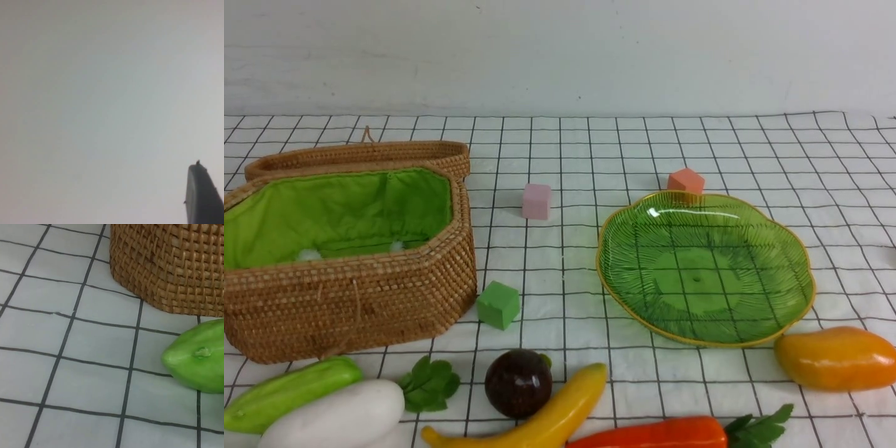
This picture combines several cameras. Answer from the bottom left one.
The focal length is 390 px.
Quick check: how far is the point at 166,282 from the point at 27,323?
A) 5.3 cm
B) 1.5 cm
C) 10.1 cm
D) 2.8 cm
C
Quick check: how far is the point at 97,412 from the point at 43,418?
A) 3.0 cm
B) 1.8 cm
A
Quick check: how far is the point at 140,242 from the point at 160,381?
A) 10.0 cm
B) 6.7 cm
A
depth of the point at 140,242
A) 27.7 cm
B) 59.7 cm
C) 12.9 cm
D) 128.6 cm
A
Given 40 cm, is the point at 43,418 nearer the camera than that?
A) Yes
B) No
A
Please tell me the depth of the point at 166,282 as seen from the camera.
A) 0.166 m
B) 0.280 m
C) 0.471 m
B
